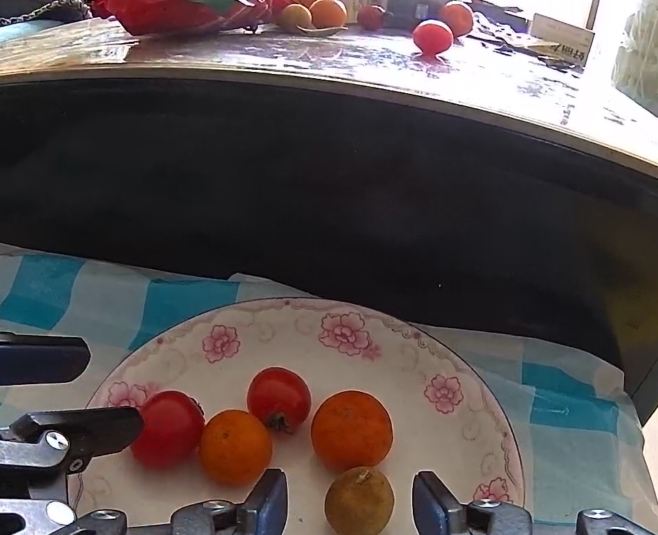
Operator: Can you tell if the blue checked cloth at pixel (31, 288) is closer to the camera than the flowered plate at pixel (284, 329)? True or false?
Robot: false
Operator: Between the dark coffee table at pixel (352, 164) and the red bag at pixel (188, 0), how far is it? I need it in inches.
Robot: approx. 6.3 inches
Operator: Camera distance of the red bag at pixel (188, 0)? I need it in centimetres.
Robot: approx. 27.8 centimetres
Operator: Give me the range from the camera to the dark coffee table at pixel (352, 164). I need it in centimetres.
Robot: approx. 23.8 centimetres
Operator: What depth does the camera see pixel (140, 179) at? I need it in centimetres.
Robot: approx. 26.6 centimetres
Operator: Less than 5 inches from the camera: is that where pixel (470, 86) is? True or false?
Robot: false
